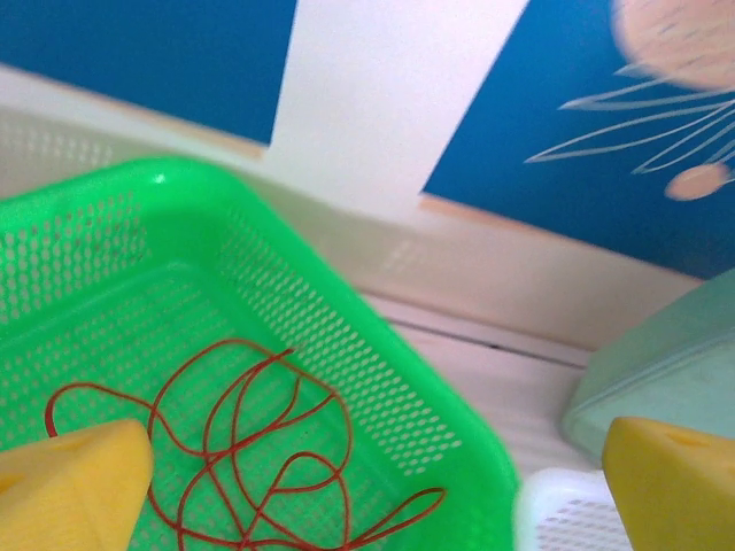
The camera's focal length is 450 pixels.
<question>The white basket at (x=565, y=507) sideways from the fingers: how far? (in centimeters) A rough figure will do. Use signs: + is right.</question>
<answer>+13</answer>
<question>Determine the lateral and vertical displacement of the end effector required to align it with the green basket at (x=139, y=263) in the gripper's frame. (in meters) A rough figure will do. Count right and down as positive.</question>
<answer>[-0.19, +0.08]</answer>
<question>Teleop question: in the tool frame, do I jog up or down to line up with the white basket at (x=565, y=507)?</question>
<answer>down</answer>
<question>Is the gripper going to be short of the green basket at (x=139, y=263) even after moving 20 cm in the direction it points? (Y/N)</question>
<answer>Y.</answer>
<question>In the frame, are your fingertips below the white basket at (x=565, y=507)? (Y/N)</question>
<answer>N.</answer>
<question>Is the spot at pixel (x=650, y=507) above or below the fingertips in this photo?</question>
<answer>Below.</answer>
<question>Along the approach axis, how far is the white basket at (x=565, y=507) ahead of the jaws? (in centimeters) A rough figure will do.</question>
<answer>13</answer>
